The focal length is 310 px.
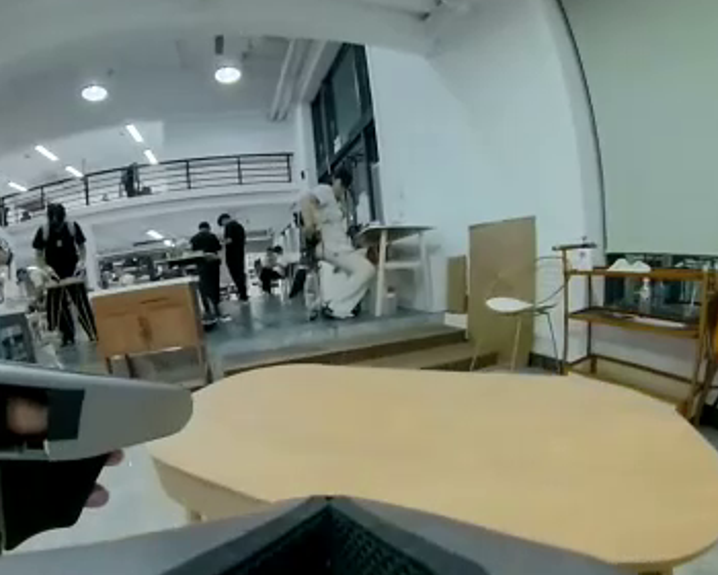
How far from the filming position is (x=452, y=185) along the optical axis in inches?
104.70

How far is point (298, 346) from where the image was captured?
2169 mm

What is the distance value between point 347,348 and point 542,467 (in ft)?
5.86

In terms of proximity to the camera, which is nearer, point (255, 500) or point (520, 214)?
point (255, 500)

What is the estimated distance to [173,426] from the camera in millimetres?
121

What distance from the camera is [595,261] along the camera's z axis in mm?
1668

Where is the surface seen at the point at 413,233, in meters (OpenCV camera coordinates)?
(0.505, -0.509, 2.906)

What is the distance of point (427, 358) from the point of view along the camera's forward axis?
6.635 feet

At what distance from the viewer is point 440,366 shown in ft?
6.23

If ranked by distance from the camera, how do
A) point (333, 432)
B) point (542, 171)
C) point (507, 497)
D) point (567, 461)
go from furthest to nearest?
1. point (542, 171)
2. point (333, 432)
3. point (567, 461)
4. point (507, 497)

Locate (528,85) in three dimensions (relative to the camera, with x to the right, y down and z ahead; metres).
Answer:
(1.114, -1.351, 1.812)

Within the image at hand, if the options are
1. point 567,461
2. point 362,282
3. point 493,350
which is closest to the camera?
point 567,461

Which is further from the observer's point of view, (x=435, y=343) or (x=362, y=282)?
(x=362, y=282)

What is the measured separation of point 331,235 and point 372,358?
1.19 meters

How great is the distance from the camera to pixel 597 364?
5.067 feet

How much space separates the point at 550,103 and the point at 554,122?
0.407ft

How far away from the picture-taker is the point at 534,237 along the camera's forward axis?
1933 millimetres

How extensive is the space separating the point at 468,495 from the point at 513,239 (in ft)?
6.91

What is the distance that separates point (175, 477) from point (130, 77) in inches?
261.89

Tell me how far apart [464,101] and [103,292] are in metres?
2.89

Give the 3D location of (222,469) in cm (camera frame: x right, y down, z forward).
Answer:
(-19.3, 25.5, 36.5)

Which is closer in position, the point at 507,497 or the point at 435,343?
the point at 507,497

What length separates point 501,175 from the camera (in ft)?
7.08
